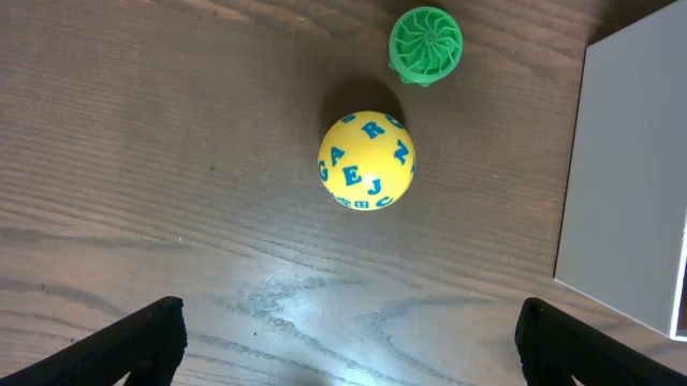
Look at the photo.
- If the green round toy located at (425, 41) slid straight away from the gripper, which way would it move across this image, right or left?
= right
- Calling sorted(objects, key=lambda o: o.y) on pixel coordinates with y pointing down, which is last, the green round toy located at (425, 41) or the ball located at (366, 160)?
= the ball
